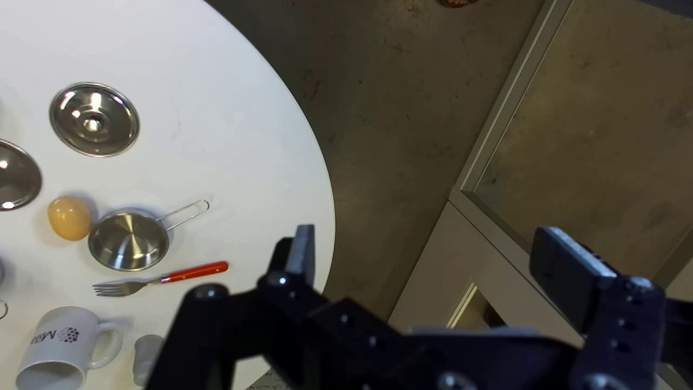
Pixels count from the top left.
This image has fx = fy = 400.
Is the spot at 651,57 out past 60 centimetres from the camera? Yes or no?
Yes.

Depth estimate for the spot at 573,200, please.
64.0 inches.

